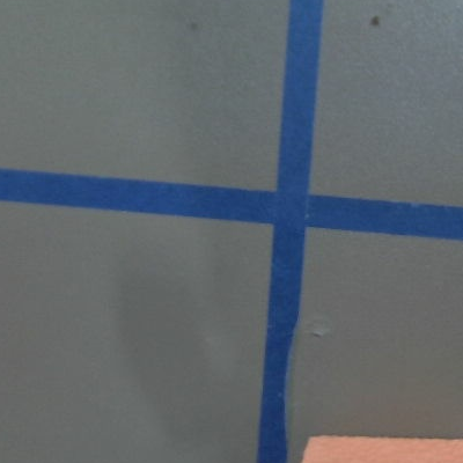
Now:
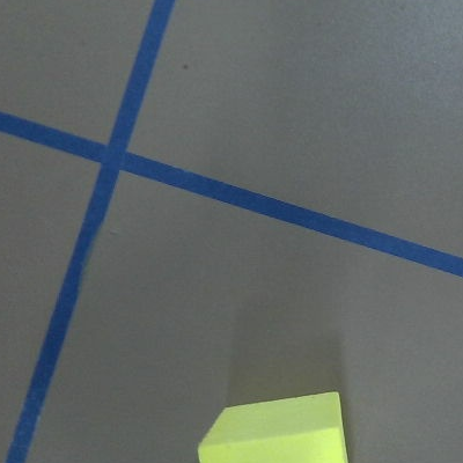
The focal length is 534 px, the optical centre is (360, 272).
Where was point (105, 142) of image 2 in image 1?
[274, 190]
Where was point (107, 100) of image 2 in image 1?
[260, 117]
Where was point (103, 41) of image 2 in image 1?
[232, 17]
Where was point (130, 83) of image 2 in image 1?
[292, 79]
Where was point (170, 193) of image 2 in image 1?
[397, 249]
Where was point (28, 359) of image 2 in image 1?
out of view
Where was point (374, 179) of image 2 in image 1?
out of view
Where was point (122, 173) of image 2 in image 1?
[311, 233]
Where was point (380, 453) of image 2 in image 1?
out of view
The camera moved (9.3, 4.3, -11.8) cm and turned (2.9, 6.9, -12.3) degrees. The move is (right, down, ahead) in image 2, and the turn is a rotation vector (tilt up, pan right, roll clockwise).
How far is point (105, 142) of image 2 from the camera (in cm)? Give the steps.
Same point in image 1: (274, 190)
Lens distortion: small
Corrected for the turn = (274, 190) rotated by (-2.9, -6.9, 12.3) degrees = (225, 192)
Parallax in x = 225 - 105 = 120 px
Pixels from centre = 225 - 360 = -135 px
Depth = (focal length * move right - pixels from centre * move ahead) / parallax = (534 * 9.3 - (-135) * (-11.8)) / 120 = (4966.2 - 1593) / 120 = 3373.2 / 120 = 28.1 cm
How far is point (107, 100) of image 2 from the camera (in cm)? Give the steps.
Same point in image 1: (260, 117)
Lens distortion: small
Corrected for the turn = (260, 117) rotated by (-2.9, -6.9, 12.3) degrees = (227, 117)
Parallax in x = 227 - 107 = 120 px
Pixels from centre = 227 - 360 = -133 px
Depth = (focal length * move right - pixels from centre * move ahead) / parallax = (534 * 9.3 - (-133) * (-11.8)) / 120 = (4966.2 - 1569.4) / 120 = 3396.8 / 120 = 28.3 cm
